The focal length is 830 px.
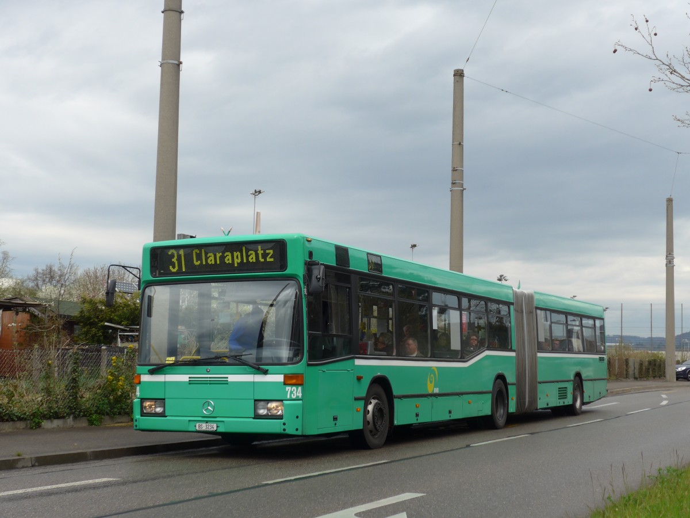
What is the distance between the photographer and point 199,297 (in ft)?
37.6

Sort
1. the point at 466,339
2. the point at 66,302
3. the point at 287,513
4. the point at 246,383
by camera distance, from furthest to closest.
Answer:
the point at 66,302 → the point at 466,339 → the point at 246,383 → the point at 287,513

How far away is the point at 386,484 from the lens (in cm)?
895

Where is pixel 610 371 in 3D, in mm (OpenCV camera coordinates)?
(16733, 7073, 52125)

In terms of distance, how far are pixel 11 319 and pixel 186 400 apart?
28.1 m

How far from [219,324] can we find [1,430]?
506cm

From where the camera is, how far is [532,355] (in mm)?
20047

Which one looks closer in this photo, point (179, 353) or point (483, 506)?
point (483, 506)

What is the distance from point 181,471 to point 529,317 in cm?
1224

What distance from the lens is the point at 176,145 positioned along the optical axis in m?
13.8

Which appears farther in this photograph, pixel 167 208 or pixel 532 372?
pixel 532 372

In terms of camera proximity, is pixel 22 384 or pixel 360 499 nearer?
pixel 360 499

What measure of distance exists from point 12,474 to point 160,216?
4977mm

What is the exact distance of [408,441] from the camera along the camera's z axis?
14.9 m

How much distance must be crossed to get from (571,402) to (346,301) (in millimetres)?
12108

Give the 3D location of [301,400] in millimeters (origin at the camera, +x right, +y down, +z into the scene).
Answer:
(-572, 1834, 10766)

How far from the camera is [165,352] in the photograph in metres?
11.4

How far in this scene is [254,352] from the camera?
35.9 feet

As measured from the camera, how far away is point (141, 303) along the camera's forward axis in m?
11.8

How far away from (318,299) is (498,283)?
28.4ft

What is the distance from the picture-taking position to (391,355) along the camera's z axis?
13.4m

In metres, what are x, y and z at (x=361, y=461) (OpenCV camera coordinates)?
(0.22, 2.73, 11.20)

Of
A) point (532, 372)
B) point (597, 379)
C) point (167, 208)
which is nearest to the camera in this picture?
point (167, 208)
